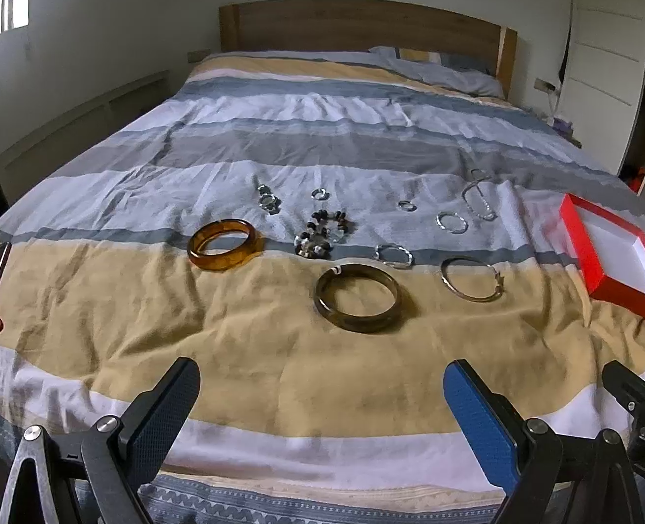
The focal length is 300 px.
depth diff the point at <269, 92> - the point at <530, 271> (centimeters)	64.1
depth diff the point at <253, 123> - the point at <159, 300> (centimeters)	37.4
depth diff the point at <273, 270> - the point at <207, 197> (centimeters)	-10.1
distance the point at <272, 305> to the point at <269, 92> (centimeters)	92.6
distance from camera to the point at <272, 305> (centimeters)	24.7
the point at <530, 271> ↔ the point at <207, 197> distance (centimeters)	40.5
